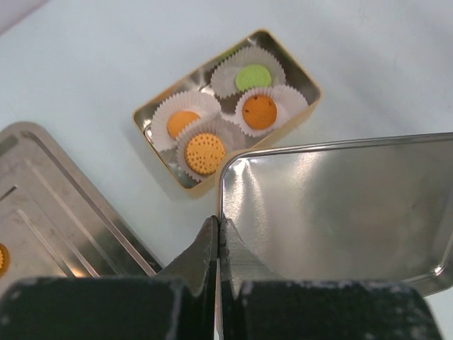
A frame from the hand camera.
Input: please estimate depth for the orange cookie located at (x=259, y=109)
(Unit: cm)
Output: I'd estimate 37 cm.
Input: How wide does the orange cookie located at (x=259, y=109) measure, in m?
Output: Roughly 0.04 m.
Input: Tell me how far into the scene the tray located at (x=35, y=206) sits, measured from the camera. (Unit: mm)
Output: Roughly 370 mm from the viewpoint.
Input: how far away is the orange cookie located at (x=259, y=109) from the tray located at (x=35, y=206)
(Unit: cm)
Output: 30 cm or so.
